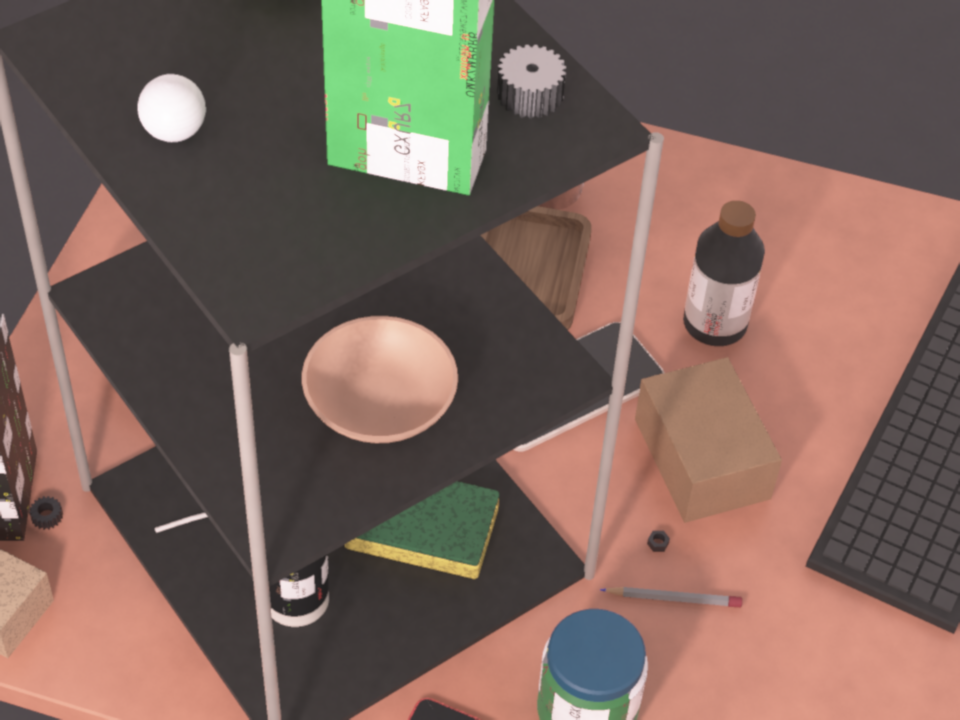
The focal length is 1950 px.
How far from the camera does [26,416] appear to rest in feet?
5.245

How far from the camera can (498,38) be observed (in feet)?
4.074

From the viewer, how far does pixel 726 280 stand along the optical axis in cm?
167.4

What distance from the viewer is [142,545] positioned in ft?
5.202

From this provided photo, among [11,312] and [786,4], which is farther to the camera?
[786,4]

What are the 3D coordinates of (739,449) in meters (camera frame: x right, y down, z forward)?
(0.214, 0.074, 1.603)

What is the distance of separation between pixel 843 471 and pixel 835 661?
0.187m

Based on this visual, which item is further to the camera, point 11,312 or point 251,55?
point 11,312

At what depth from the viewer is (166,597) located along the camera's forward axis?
155.8cm

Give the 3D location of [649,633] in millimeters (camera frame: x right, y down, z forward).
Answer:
(136, 219, 1562)

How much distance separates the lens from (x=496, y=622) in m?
1.554

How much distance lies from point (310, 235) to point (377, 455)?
0.254 m

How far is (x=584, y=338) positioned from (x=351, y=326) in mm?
400

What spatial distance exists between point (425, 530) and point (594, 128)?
1.591 ft

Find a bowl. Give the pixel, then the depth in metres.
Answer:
(379,379), 1.380 metres

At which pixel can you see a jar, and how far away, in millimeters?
[592, 668], 1433 millimeters

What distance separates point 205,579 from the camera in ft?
5.145

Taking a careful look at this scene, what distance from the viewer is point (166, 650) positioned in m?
1.536

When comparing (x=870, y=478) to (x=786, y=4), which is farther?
(x=786, y=4)
